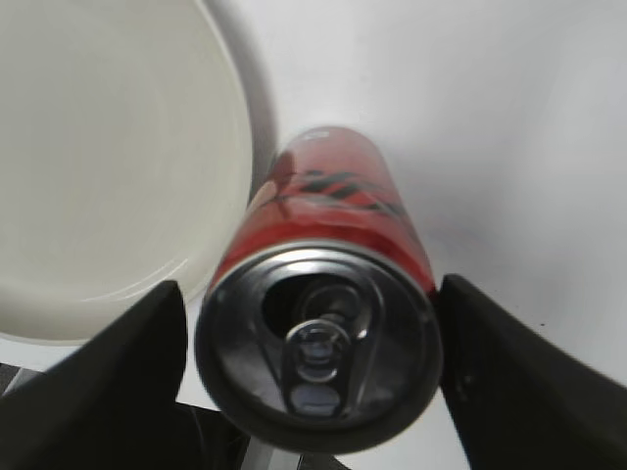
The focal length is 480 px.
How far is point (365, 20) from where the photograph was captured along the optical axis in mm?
213

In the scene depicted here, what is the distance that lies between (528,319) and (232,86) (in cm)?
19.2

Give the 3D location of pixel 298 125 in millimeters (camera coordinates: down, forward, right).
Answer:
(-44, 230, -8)

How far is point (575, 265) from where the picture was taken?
9.67 inches

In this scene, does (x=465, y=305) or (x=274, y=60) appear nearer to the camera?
(x=465, y=305)

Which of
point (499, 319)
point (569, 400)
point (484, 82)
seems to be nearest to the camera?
point (569, 400)

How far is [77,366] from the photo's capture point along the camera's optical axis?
0.263ft

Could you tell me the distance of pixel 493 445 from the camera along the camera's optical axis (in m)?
0.091

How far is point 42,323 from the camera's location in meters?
0.251

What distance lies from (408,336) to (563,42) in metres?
0.173

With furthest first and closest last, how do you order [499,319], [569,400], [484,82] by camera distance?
[484,82]
[499,319]
[569,400]

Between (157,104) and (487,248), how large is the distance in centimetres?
17.6

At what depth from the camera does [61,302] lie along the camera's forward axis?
0.844 feet

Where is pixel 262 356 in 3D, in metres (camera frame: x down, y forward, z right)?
(0.031, 0.107, -0.012)

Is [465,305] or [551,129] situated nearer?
[465,305]

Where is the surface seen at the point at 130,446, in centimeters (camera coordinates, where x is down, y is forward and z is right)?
(4.1, 8.7, -3.3)

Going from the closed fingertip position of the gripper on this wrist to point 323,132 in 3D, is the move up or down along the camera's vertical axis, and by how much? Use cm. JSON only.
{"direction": "up", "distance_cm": 6.3}

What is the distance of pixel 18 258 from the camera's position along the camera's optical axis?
0.256 meters

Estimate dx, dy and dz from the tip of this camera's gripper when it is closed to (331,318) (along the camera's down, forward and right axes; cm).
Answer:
(-0.4, -2.0, 0.5)

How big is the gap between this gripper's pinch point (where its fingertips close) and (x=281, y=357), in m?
0.019

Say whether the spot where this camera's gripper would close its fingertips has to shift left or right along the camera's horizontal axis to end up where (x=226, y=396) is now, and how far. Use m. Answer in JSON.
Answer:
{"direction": "left", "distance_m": 0.019}

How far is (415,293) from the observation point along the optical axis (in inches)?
3.97

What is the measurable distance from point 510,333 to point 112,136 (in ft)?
0.667

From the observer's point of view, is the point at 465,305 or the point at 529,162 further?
the point at 529,162

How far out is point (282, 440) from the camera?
0.359 feet

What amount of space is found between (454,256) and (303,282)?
0.536ft
